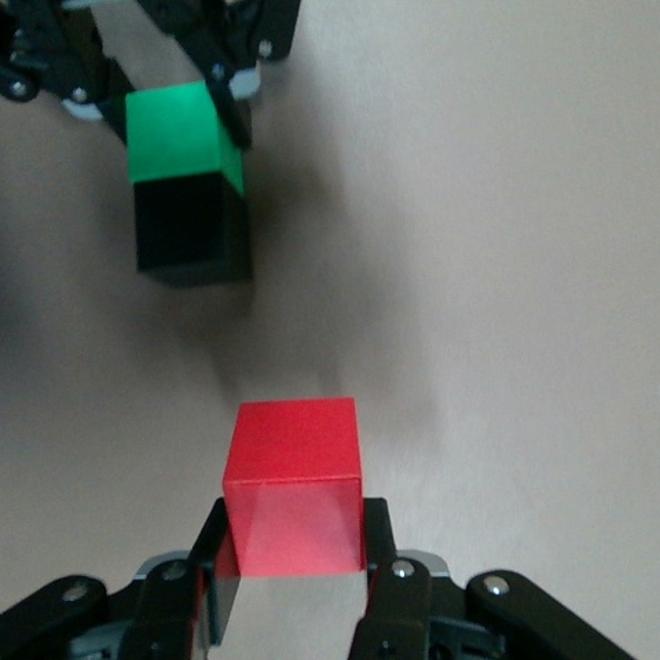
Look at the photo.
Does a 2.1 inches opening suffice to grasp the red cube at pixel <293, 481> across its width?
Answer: Yep
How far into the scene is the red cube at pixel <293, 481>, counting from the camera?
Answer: About 5.0 inches
